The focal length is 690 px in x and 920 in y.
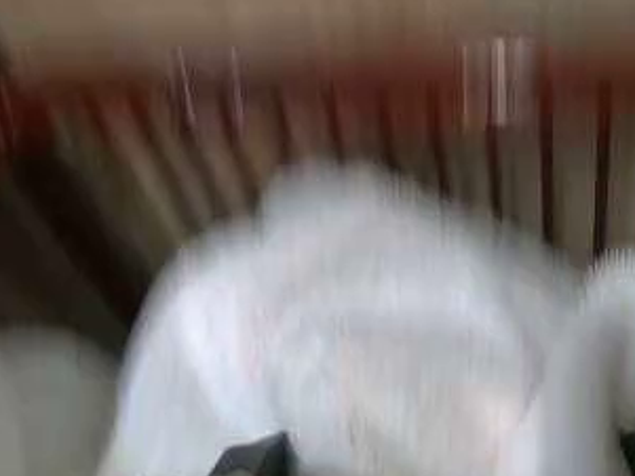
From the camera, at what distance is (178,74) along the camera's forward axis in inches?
9.60

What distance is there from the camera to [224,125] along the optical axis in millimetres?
251

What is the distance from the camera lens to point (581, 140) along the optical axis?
0.212 metres

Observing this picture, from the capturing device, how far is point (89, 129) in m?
0.266

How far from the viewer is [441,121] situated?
223 mm
